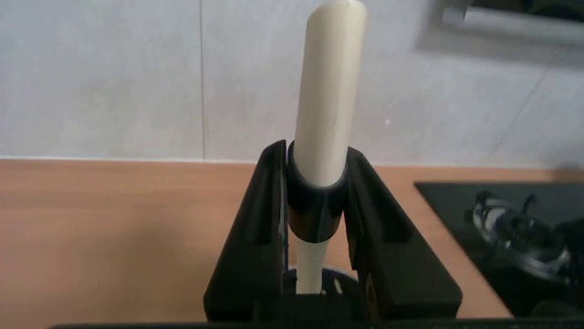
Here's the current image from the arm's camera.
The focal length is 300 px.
Please tell me the depth of the point at x=516, y=162 as seen from the camera. In millimeters, please.
964 mm
Please tell me the depth of the point at x=486, y=29 as seen from the camera. In millimeters, please.
524 mm
Please tell me the depth of the point at x=16, y=211 as seen from the camera. In millimeters, please.
480 mm
Please tell me the depth of the point at x=14, y=58 as seen from the camera. In millimeters, please.
493 mm
Please tell me the depth of the point at x=428, y=126 as seen from the camera. In millimeters, please.
775 mm
Please tell me the depth of the point at x=20, y=74 as seen from the camera. In millimeters, please.
509 mm
From this vantage point, how far off is the point at x=568, y=131 (millimeters)?
916 mm
